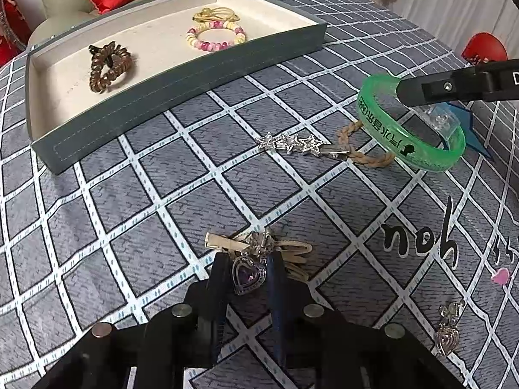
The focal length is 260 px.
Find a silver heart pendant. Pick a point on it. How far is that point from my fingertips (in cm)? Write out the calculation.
Where the fingertips would meet: pixel (248, 261), depth ≈ 13.1 cm
Silver heart pendant: pixel (249, 275), depth ≈ 12.6 cm
Forward = object depth - fingertip depth = 12.6 - 13.1 = -0.5 cm
Right of the fingertips ≈ 0.1 cm
Down from the fingertips ≈ 0.6 cm
Straight-line distance = sqrt(forward^2 + right^2 + down^2) = sqrt((-0.5)^2 + 0.1^2 + 0.6^2) = 0.8 cm
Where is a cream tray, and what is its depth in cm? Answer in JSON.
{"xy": [161, 56], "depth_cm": 22.7}
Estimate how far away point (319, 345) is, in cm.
6.1
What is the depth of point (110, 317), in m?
0.11
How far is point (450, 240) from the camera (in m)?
0.14
